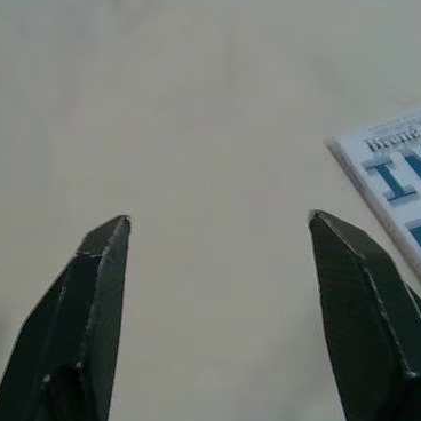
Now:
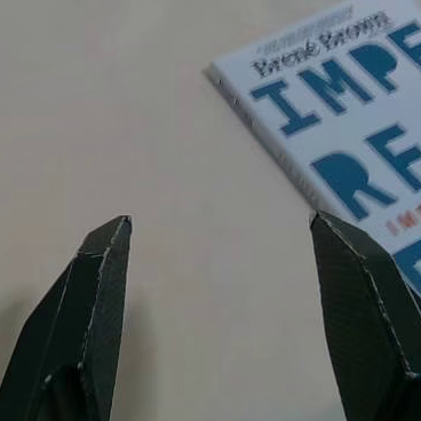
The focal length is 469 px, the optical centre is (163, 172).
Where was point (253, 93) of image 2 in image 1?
[365, 165]
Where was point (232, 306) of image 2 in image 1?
hidden
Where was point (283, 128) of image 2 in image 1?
[387, 198]
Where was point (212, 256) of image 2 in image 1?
hidden
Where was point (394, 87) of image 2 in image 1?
out of view
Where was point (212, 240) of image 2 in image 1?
hidden
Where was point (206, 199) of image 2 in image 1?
hidden
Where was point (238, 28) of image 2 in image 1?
[354, 110]
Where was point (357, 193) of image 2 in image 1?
out of view
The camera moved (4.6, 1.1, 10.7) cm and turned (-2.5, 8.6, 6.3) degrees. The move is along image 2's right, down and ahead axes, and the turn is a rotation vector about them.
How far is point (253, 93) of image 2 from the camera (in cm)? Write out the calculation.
Match in image 1: (365, 165)
Lens distortion: small
Corrected for the turn = (365, 165) rotated by (2.5, -8.6, -6.3) degrees = (284, 128)
Disparity in y = 128 - 93 = 35 px
Pixels from centre = 128 - 172 = -44 px
Depth = (focal length * move down - pixels from centre * move ahead) / disparity = (469 * 1.1 - (-44) * 10.7) / 35 = (515.9 - (-470.8)) / 35 = 986.7 / 35 = 28.2 cm
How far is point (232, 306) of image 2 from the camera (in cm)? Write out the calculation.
Match in image 1: hidden, so can't triangulate
Estimated depth ≈ 19.9 cm
